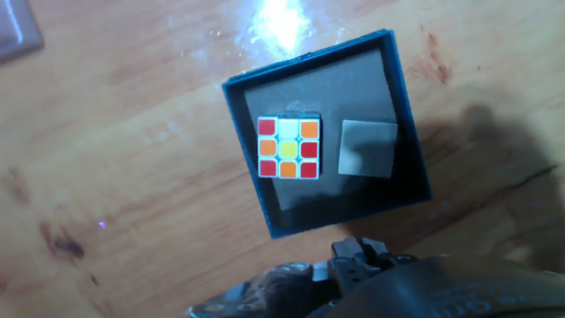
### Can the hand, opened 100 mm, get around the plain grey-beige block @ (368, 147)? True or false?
True

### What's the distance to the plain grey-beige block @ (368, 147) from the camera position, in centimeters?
35.8

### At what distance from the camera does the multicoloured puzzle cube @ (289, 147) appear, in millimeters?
356

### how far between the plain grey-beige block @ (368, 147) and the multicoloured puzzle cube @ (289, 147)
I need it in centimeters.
7.1

